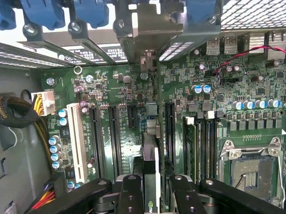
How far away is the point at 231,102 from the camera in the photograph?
19.5 cm

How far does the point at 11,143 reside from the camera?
0.483 feet

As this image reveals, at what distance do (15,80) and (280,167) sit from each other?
0.981ft

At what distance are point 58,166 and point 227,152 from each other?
0.628 feet

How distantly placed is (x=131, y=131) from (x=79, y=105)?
6.2 cm

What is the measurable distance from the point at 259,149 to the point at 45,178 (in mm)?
245

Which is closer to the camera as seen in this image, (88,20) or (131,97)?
(88,20)

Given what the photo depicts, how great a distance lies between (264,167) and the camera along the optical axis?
0.673ft

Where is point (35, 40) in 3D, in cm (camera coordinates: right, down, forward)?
(-4.9, -3.1, 8.0)

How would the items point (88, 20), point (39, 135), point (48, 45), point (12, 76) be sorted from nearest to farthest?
point (88, 20), point (48, 45), point (12, 76), point (39, 135)

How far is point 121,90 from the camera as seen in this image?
0.624 feet

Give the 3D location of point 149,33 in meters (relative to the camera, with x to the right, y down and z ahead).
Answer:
(0.003, -0.034, 0.078)

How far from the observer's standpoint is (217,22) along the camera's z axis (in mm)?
79

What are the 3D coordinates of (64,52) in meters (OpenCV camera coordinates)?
(-0.050, -0.036, 0.112)

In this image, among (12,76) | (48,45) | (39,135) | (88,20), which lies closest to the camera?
(88,20)

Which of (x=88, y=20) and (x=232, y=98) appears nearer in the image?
(x=88, y=20)

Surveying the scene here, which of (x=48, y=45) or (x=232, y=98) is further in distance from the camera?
(x=232, y=98)

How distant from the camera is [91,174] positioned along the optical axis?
0.20 m

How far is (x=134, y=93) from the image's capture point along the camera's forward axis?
19.1cm

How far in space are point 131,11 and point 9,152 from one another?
0.496ft

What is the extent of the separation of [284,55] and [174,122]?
4.77 inches

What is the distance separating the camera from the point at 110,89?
0.19 m

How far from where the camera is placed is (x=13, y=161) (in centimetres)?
15.1
